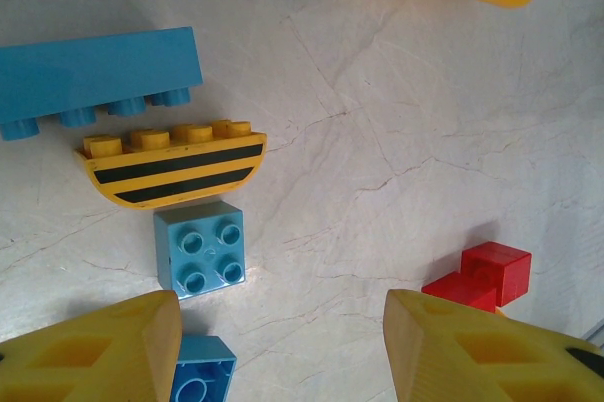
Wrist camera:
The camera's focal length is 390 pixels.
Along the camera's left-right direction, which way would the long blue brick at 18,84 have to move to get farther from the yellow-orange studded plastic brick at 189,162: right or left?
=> left
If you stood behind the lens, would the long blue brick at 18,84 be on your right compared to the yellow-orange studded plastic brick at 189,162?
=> no
